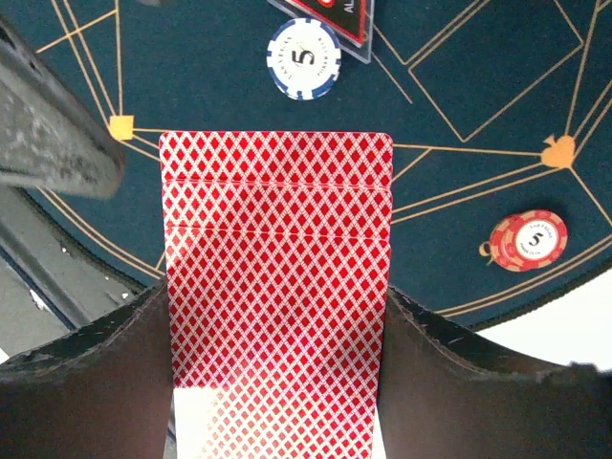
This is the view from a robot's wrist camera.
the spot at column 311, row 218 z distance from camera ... 0.111 m
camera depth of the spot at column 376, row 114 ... 0.268 m
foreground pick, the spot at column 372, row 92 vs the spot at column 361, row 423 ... The spot at column 361, row 423
